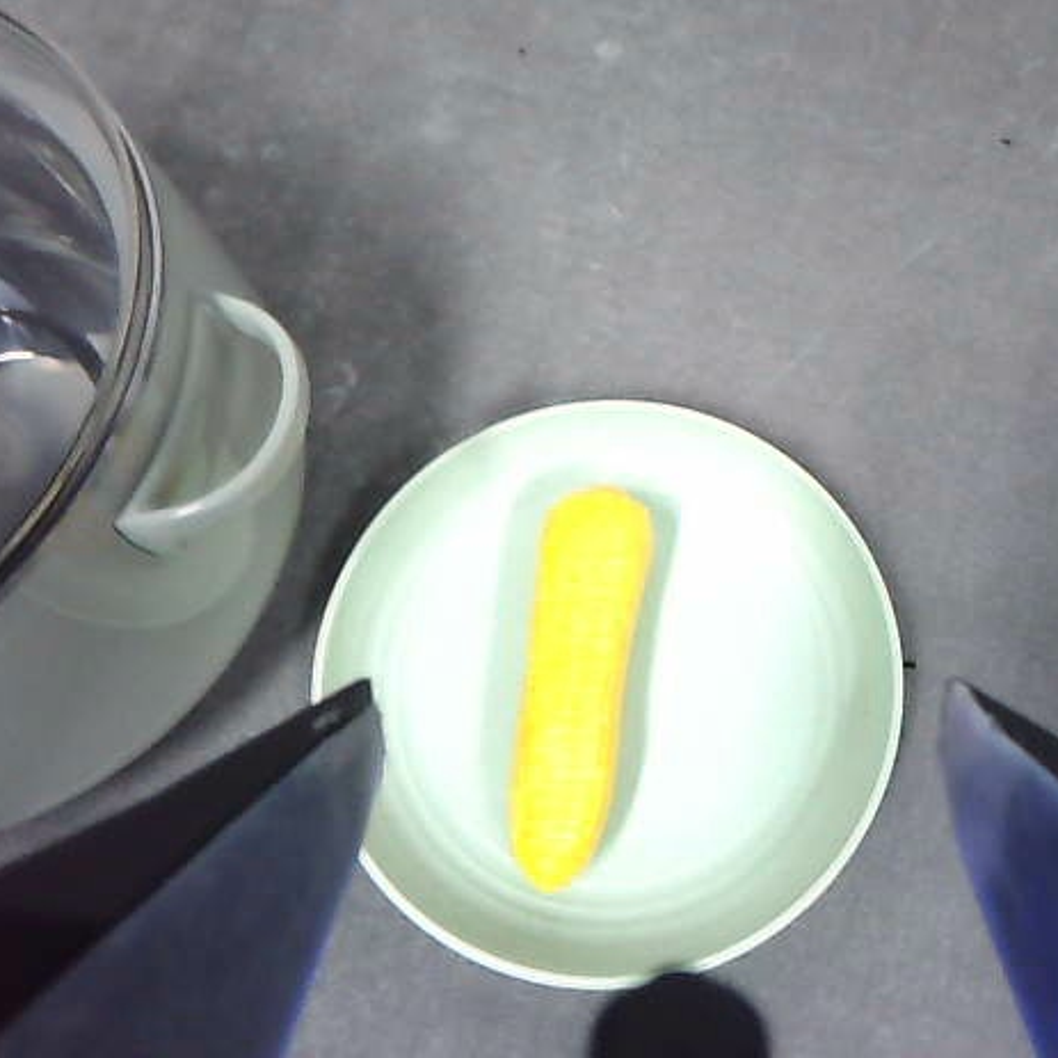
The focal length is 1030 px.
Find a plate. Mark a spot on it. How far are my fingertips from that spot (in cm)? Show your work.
Where the fingertips would meet: pixel (661, 705), depth: about 13.4 cm
Plate: pixel (803, 647), depth: about 37.8 cm
Forward = object depth - fingertip depth = 37.8 - 13.4 = 24.4 cm
Right of the fingertips: about 5.2 cm
Down from the fingertips: about 2.6 cm
Straight-line distance = sqrt(forward^2 + right^2 + down^2) = sqrt(24.4^2 + 5.2^2 + 2.6^2) = 25.1 cm
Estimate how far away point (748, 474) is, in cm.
39.0
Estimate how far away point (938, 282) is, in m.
0.445
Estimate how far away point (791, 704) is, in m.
0.371
